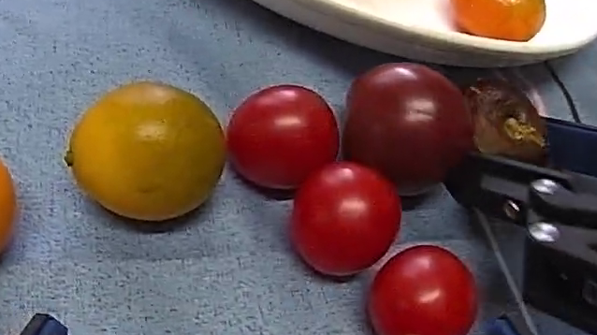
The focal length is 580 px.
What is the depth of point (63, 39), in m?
0.192
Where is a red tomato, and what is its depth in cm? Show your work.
Position in the image: (347, 210)
Opposite edges: (309, 264), (377, 173)
Span in the image = √((377 − 309)² + (264 − 173)²) = 114 px
Actual span ≈ 3.0 cm
Distance = focal length × actual span ÷ span in the image = 580 × 3.0 ÷ 114 = 15.3 cm
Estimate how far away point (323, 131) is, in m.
0.165
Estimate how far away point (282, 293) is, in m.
0.155
